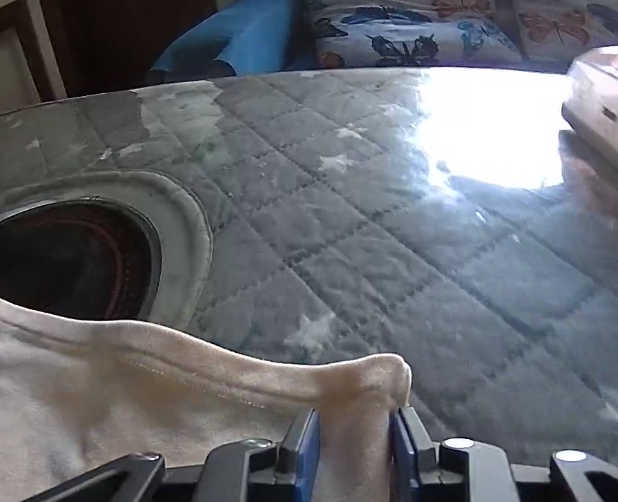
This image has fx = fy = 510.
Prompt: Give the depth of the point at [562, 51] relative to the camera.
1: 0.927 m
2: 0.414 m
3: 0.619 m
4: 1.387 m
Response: 4: 1.387 m

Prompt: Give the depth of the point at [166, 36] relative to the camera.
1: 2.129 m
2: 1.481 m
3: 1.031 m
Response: 1: 2.129 m

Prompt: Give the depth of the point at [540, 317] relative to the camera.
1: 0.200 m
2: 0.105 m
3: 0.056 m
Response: 1: 0.200 m

